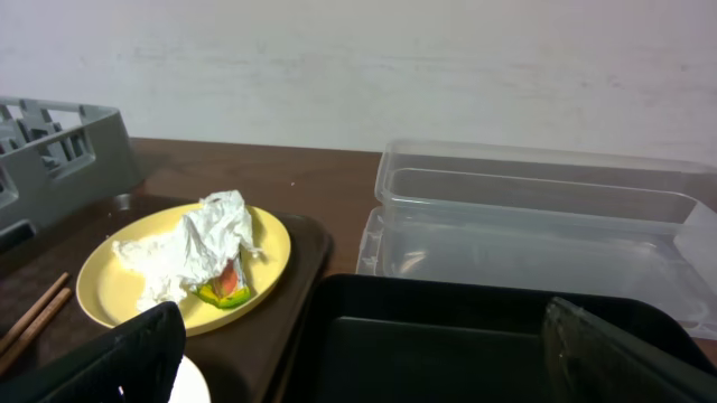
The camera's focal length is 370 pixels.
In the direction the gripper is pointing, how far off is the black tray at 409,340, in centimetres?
about 14.6 centimetres
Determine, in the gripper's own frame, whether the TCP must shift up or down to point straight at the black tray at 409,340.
down
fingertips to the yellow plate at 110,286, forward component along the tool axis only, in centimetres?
about 18.9 centimetres
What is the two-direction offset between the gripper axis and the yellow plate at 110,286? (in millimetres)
left by 221 millimetres and down by 134 millimetres
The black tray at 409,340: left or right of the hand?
right
